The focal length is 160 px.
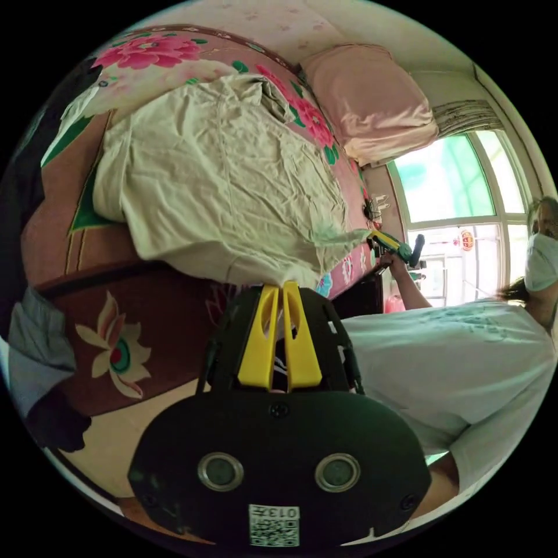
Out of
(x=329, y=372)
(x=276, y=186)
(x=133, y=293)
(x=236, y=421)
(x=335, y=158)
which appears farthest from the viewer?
(x=335, y=158)

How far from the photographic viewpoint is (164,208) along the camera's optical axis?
18.4 cm

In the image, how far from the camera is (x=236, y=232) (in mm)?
287

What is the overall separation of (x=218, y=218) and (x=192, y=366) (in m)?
0.260

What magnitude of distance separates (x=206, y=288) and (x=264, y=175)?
29.2 centimetres

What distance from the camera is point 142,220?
164 mm

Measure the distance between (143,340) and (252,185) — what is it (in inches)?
13.93

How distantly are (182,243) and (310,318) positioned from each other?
21.4 centimetres

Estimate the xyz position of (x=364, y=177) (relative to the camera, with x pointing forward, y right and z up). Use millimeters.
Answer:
(1146, 730, 935)

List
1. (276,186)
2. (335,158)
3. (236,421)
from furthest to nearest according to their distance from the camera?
(335,158) > (276,186) > (236,421)

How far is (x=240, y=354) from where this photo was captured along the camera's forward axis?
0.070 m

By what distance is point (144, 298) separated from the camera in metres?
0.183

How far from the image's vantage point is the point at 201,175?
22.2cm

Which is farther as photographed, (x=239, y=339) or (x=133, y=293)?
(x=133, y=293)

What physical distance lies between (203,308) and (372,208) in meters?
1.221

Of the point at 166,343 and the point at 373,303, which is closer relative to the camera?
the point at 166,343

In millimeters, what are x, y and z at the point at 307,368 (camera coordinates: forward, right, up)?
(66, 12, -37)

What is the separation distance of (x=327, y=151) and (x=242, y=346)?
0.974 m

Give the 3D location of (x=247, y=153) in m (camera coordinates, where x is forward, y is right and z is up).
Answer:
(0.307, -0.079, 0.307)

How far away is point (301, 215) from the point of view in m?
0.437

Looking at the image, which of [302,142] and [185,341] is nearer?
[185,341]

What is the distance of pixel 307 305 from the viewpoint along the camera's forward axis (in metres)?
0.098

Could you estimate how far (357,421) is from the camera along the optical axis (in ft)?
0.132
